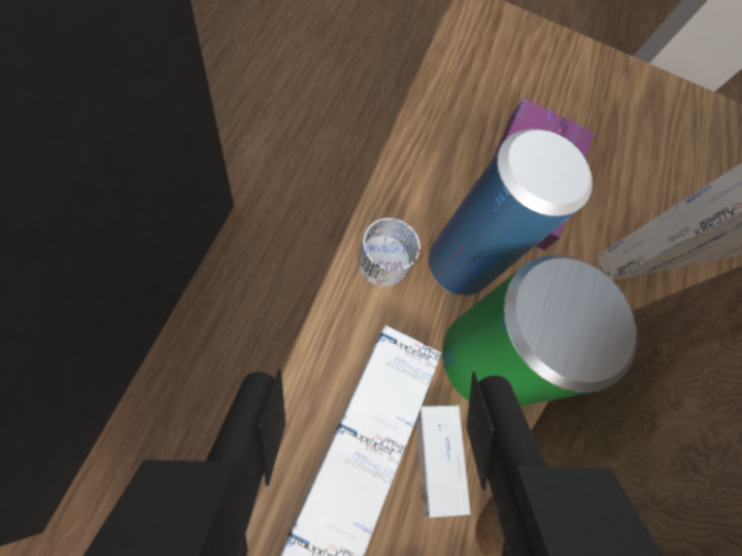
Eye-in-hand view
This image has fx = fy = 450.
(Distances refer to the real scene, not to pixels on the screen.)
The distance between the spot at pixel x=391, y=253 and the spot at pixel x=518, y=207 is 12.9 cm.
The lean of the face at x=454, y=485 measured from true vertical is 90 deg.
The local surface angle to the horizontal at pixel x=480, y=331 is 90 deg.
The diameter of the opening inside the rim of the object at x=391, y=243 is 3.8 cm.
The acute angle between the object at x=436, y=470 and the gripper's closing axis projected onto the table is 87 deg.
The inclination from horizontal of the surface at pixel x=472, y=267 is 90 deg.
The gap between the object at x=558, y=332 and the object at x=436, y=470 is 1.0 cm.
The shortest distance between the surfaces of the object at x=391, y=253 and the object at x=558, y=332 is 4.9 cm.
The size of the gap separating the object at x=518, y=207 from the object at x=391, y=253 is 1.4 cm.
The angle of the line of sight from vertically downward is 23 deg.
